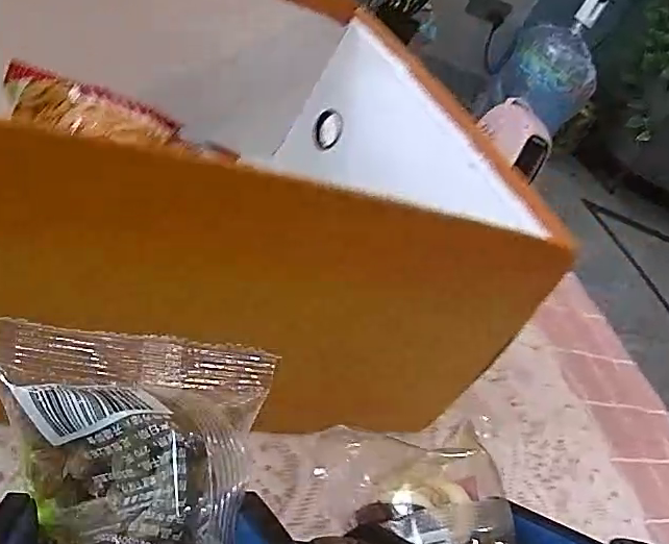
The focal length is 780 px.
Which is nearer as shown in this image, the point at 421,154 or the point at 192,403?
the point at 192,403

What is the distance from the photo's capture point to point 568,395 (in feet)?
1.567

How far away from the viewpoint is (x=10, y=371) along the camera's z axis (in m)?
0.136

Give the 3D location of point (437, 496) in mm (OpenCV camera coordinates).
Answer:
(29, 59, 203)

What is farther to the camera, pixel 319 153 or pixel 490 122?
pixel 490 122

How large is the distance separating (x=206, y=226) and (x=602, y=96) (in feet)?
9.321

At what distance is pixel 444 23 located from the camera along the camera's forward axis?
2.428 m

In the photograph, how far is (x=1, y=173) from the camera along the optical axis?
0.173m

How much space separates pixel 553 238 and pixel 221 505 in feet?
0.665

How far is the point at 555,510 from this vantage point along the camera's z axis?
14.94 inches

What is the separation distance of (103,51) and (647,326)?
1.880m

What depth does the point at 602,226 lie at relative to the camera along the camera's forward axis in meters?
2.426

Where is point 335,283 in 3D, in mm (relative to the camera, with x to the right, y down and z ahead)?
(0, 4, 254)

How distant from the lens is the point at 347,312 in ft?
0.880

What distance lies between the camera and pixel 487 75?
2614 mm

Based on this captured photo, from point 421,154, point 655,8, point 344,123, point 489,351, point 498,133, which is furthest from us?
point 655,8

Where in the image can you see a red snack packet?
(79,112)

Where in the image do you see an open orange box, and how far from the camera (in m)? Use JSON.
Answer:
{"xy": [117, 298], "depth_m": 0.218}

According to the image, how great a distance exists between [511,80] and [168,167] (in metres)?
2.450
